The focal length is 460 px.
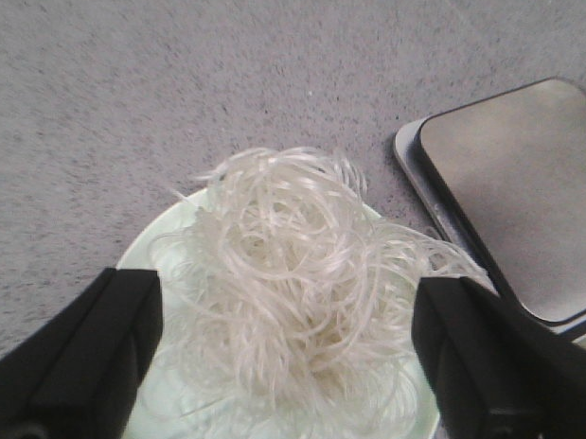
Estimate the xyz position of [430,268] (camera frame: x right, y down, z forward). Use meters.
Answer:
(0.076, 0.027, 0.259)

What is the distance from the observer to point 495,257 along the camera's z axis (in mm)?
258

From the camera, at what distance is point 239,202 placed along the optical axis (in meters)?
0.22

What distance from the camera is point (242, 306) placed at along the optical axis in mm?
195

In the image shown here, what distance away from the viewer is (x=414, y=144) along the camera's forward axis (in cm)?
29.2

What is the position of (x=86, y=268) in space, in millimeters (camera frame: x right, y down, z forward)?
(-118, 28, 269)

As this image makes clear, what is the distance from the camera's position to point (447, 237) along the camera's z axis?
28.1 cm

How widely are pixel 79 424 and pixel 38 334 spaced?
22 mm

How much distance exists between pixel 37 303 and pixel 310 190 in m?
0.16

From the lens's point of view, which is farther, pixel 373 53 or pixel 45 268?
pixel 373 53

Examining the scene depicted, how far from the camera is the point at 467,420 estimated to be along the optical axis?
79mm

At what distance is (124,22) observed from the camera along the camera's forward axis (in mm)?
347

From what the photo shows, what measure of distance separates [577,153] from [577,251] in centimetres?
6.8

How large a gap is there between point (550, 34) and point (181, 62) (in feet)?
1.01

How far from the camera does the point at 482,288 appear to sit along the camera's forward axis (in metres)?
0.10

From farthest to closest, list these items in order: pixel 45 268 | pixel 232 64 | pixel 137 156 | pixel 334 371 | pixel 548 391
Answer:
pixel 232 64
pixel 137 156
pixel 45 268
pixel 334 371
pixel 548 391

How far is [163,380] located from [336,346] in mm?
100

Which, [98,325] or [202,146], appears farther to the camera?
[202,146]

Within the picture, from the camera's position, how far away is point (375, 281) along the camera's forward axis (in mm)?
218

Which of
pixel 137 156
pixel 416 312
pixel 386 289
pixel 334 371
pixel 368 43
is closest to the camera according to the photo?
pixel 416 312

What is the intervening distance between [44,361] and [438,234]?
25.8cm

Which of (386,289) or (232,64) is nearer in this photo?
(386,289)

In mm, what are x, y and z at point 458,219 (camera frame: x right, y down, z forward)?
(97, 0, 273)
